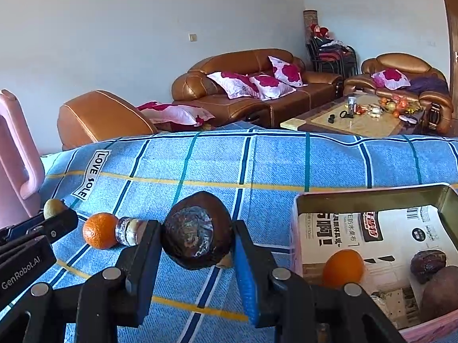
Input: I'd like to know the width of the dark brown fruit at 198,233. Give it in metres.
Output: 0.035 m.
Input: camera to the dark brown fruit at 198,233 distance pls
Give it in metres.
Output: 0.107 m.
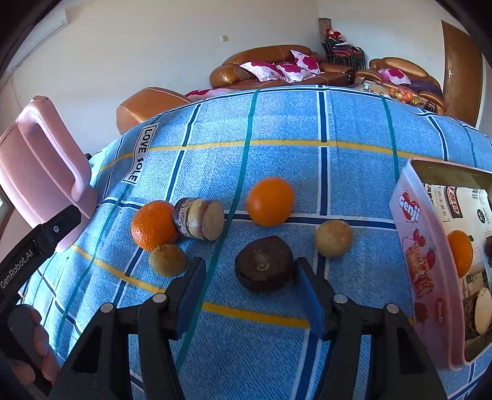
Input: camera to the dark brown fruit at 263,264 distance pls
Give it in metres.
Output: 0.107 m.
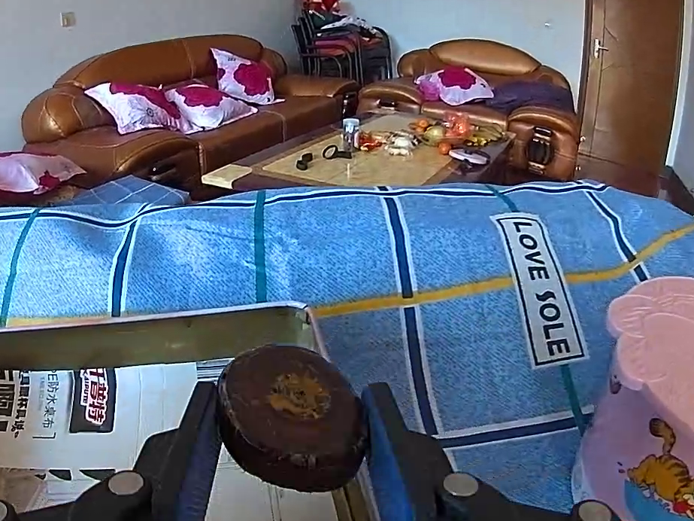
Input: camera to the dark brown round fruit at 292,424 distance pls
Give it in metres.
Output: 0.105 m.
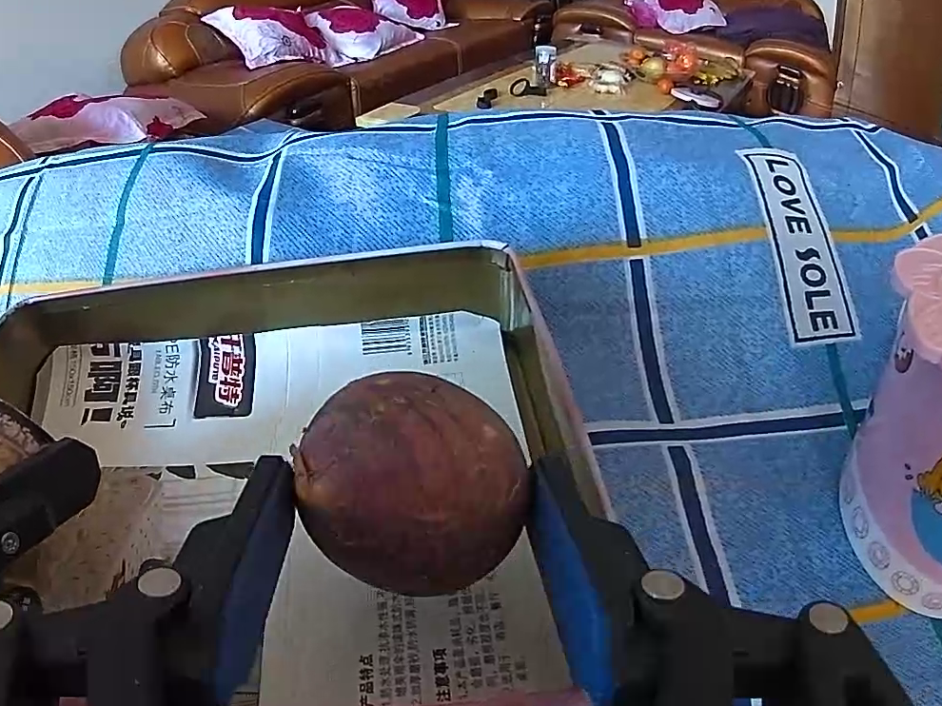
Input: camera to the dark brown round fruit distance pls
Give it in metres.
Output: 0.101 m.
